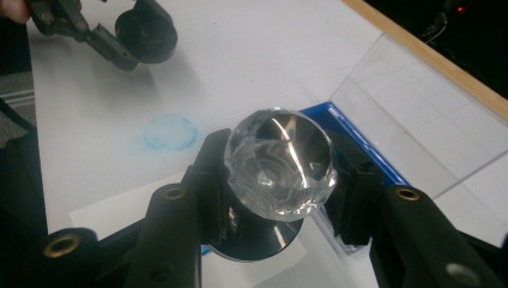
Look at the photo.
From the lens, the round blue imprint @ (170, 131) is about 25.0 cm away.
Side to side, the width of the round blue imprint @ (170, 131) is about 4.8 cm.
